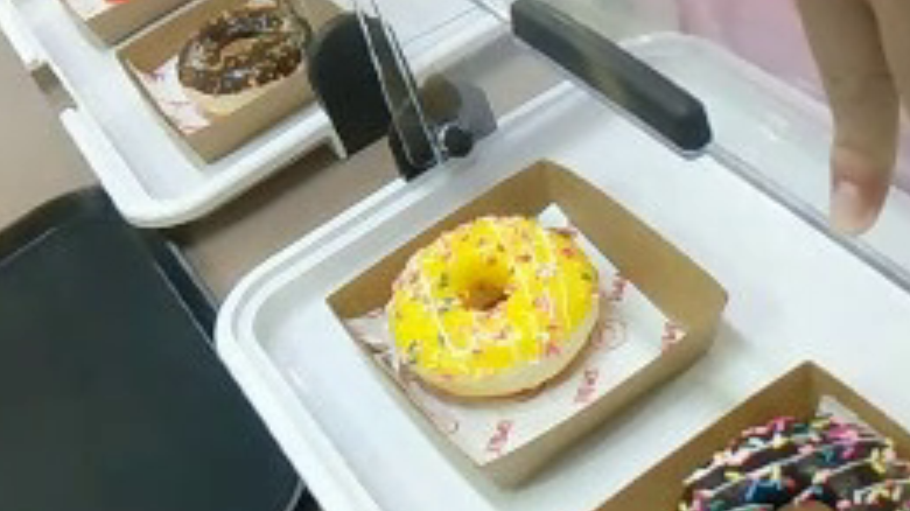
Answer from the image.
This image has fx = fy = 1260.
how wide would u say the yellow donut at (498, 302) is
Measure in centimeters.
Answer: about 9.2 cm
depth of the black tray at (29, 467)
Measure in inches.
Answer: about 24.0 in
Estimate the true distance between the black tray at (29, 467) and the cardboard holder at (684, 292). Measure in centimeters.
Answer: about 33.8 cm
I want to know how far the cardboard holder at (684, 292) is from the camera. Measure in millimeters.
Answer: about 538 mm
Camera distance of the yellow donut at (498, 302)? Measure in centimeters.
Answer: about 57.2 cm
